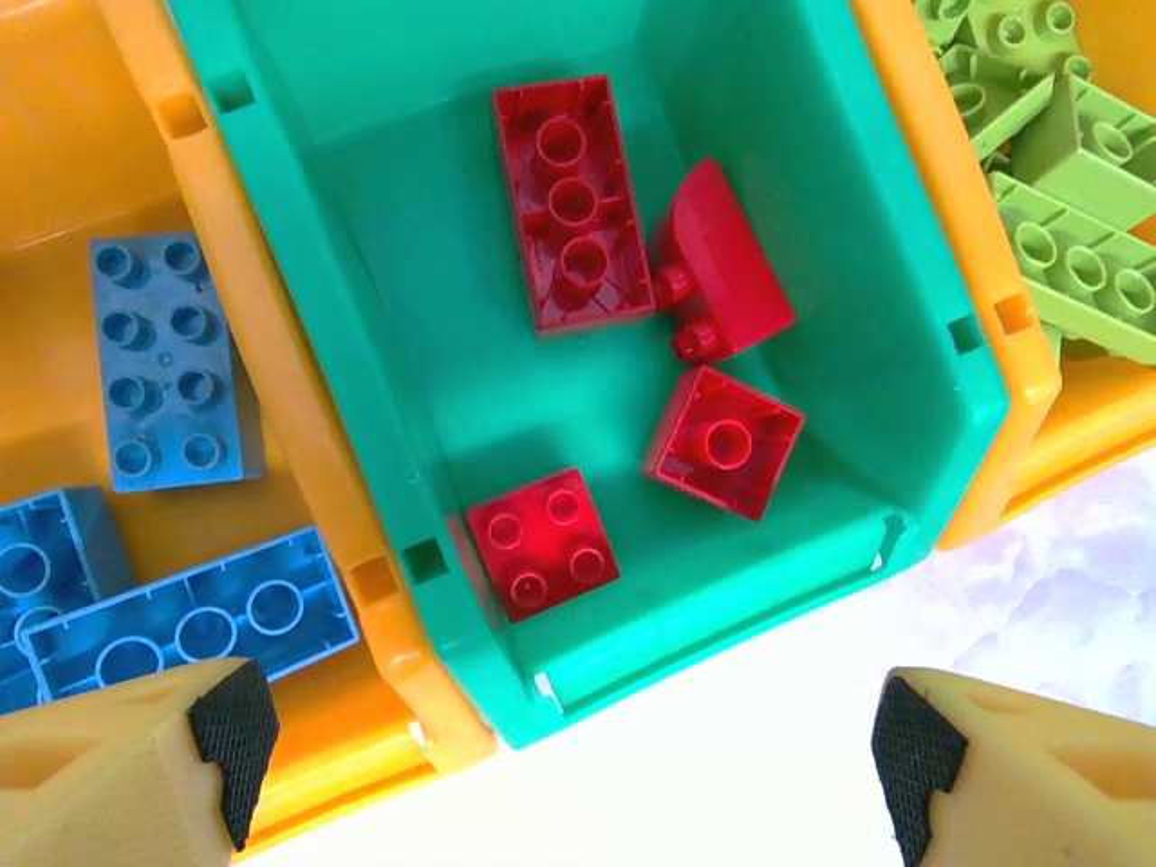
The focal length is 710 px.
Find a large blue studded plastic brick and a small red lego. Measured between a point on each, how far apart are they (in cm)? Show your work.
Large blue studded plastic brick: pixel (183, 423), depth ≈ 17.6 cm
Small red lego: pixel (539, 537), depth ≈ 18.4 cm
Gap across the image ≈ 9.3 cm
Depth gap = 18.4 − 17.6 = 0.8 cm
Total distance = √(gap across the image² + depth gap²) = √(9.3² + 0.8²) = 9.3 cm
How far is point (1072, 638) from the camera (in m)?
0.228
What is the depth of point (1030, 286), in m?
0.174
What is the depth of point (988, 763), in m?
0.071
